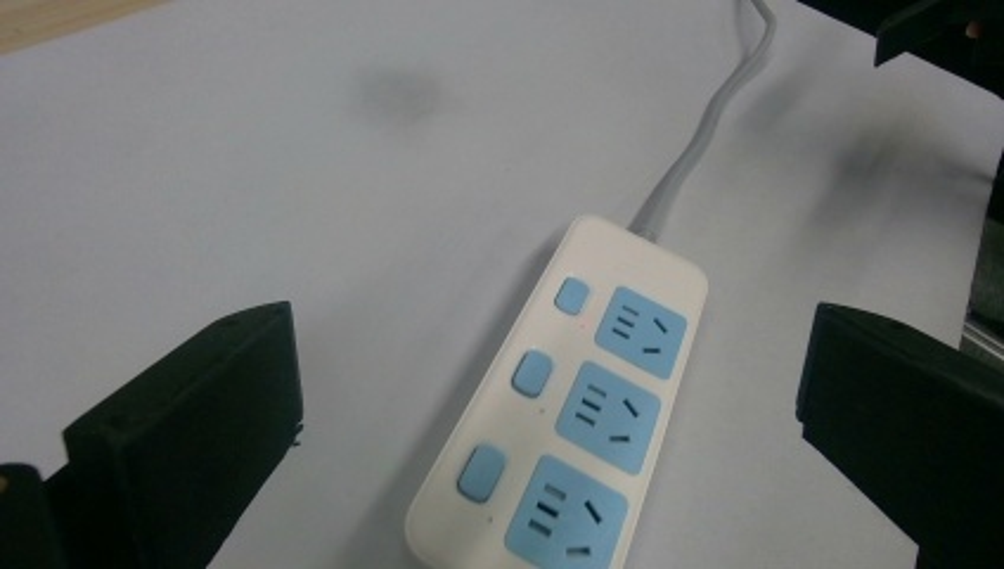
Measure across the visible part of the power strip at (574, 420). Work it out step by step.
Actual size ≈ 6.9 cm
Edges: (487, 377), (654, 460)
Size in the image = √((654 − 487)² + (460 − 377)²) = 186 px
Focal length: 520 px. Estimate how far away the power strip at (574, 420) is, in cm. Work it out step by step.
Depth = focal length × actual size / size in the image = 520 × 6.9 / 186 = 19.3 cm
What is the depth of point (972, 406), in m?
0.062
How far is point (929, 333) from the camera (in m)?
0.286
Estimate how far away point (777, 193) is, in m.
0.328
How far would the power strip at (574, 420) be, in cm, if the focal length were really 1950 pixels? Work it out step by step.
Depth = focal length × actual size / size in the image = 1950 × 6.9 / 186 = 72.3 cm
